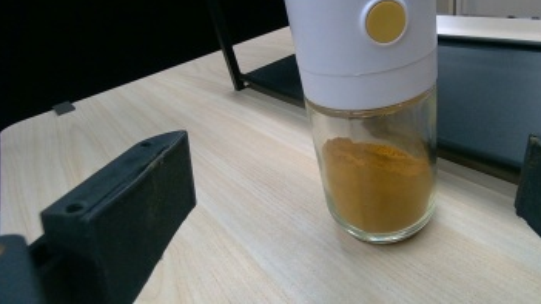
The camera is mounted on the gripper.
Relative to the camera, the round yellow button seen at x=386, y=21 sits at a depth of 0.11 meters.
